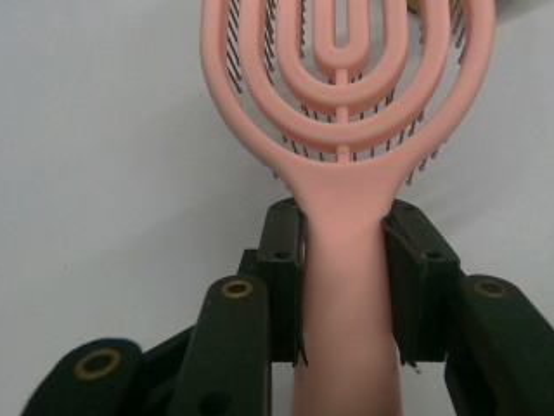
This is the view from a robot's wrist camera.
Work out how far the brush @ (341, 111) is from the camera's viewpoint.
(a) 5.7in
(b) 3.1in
b
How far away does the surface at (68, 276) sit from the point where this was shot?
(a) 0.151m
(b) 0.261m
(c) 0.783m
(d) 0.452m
a
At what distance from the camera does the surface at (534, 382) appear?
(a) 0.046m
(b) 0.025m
a
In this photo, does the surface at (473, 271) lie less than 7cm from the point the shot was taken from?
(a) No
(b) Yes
a
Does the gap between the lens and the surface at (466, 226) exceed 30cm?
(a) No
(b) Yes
a
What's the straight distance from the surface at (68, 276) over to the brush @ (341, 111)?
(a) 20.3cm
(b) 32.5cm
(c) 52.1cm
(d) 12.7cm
d
